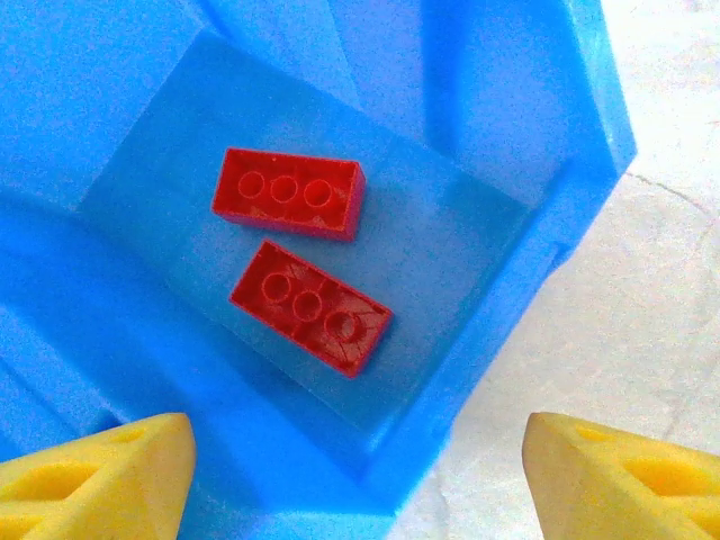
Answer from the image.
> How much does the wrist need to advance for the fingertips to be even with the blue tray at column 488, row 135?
roughly 10.5 centimeters
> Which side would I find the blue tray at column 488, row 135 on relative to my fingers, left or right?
right
